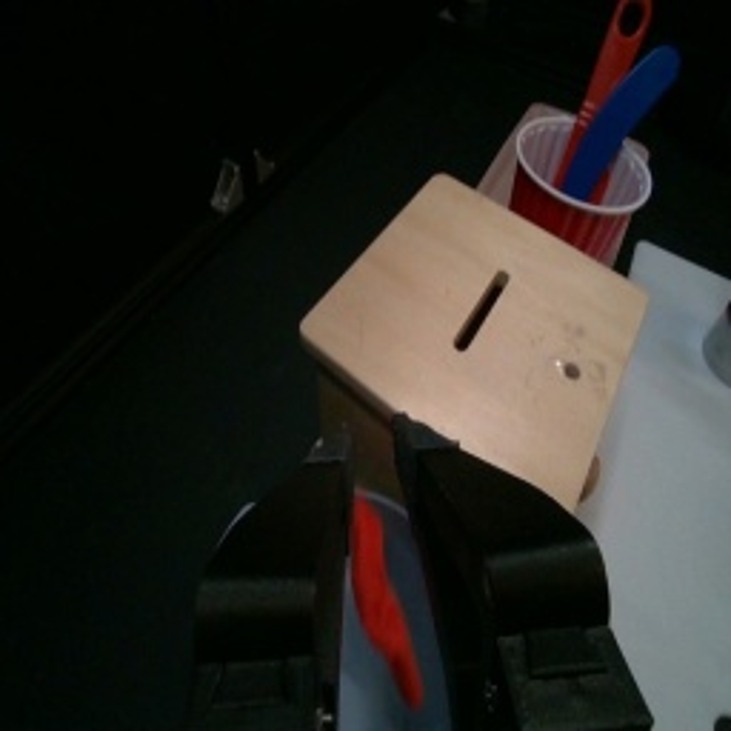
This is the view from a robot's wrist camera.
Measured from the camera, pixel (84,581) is 298 millimetres away.
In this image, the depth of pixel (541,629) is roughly 71 millimetres.
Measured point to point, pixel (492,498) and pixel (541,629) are 22 millimetres apart.
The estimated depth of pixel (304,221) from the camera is 491 millimetres.
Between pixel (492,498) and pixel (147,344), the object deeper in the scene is pixel (147,344).
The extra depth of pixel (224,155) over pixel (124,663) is 196 millimetres.
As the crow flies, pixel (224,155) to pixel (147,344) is 172 millimetres.
